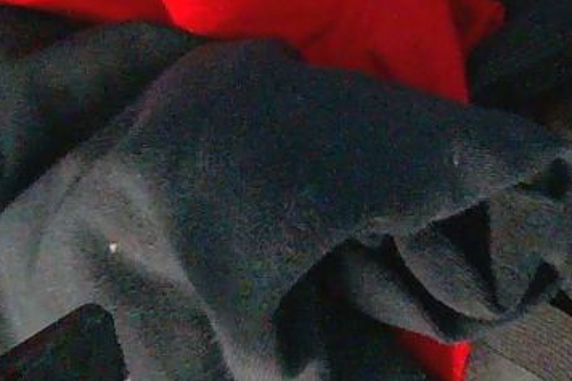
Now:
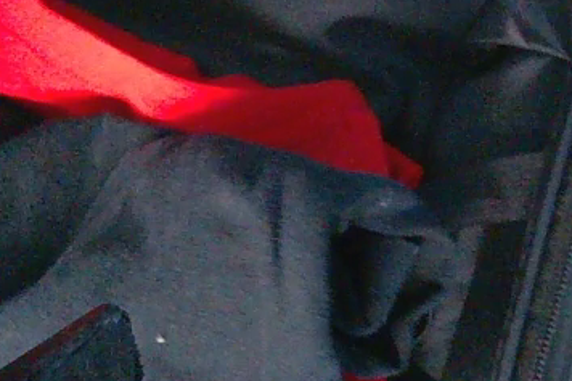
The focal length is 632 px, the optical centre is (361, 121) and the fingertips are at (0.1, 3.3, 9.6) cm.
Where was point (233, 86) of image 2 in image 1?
out of view
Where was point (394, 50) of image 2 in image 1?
out of view
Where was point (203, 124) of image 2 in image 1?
[228, 1]
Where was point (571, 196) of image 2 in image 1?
out of view
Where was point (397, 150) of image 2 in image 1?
out of view
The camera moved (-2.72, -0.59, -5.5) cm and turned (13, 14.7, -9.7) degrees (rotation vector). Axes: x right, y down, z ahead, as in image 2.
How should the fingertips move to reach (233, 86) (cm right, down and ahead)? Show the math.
Same point in image 1: out of view, so can't triangulate
Depth ≈ 25.0 cm
Right of the camera = (x - centre x) · depth / focal length = (233 - 361) · 25.0 / 632 = -5.1 cm
Down from the camera = (y - centre y) · depth / focal length = (86 - 121) · 25.0 / 632 = -1.4 cm
From the fingertips = (right, down, depth) - fingertips = (-5.1, -1.4, 25.0) - (0.1, 3.3, 9.6) = (-5.2, -4.7, 15.4) cm
Between the fingers? no
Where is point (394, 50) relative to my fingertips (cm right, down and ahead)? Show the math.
Same point in image 1: out of view, so can't triangulate
Depth ≈ 26.7 cm
Right of the camera = (x - centre x) · depth / focal length = (394 - 361) · 26.7 / 632 = 1.4 cm
Down from the camera = (y - centre y) · depth / focal length = (50 - 121) · 26.7 / 632 = -3.0 cm
From the fingertips = (right, down, depth) - fingertips = (1.4, -3.0, 26.7) - (0.1, 3.3, 9.6) = (1.3, -6.3, 17.1) cm
Between the fingers? no
